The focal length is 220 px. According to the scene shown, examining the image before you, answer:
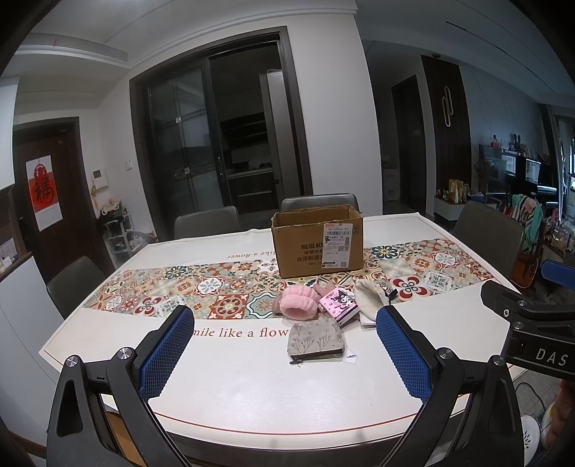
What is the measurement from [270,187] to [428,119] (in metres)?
2.68

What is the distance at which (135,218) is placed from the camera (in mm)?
1897

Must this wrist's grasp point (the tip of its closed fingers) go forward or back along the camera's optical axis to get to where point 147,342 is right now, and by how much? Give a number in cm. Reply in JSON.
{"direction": "back", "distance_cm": 5.6}

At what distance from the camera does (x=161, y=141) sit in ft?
5.55

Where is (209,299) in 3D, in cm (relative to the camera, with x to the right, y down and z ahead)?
(-20.3, 14.8, 55.9)

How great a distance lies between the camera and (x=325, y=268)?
587mm

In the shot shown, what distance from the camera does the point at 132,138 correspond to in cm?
156.0

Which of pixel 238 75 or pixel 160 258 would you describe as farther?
pixel 238 75

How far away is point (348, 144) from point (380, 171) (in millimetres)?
342

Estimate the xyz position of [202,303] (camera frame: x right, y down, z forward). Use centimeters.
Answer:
(-21.9, 15.8, 54.7)

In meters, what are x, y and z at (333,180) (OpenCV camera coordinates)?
(0.384, -0.505, 1.677)

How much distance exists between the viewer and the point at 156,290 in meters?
0.63

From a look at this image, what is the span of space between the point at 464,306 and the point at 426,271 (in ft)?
0.54

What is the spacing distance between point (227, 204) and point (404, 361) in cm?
195.7

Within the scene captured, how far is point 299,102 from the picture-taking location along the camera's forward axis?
4.702 feet

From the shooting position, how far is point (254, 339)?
0.41 m

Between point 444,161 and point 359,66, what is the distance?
5.617 feet

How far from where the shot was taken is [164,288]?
63.3 centimetres

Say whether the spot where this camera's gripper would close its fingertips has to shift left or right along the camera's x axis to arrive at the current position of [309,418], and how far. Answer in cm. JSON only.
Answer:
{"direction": "right", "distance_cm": 3.7}

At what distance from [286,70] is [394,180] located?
286.0 cm

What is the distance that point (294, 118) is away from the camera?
4.890 feet

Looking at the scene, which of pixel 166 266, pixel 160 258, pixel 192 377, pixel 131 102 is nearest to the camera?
pixel 192 377

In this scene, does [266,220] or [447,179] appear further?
[266,220]

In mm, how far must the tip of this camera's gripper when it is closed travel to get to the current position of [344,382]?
268

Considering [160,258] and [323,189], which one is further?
[323,189]

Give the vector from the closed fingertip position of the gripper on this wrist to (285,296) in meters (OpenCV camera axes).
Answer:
(0.001, 0.072, 0.315)

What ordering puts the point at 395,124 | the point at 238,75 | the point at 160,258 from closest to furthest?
the point at 160,258 → the point at 238,75 → the point at 395,124
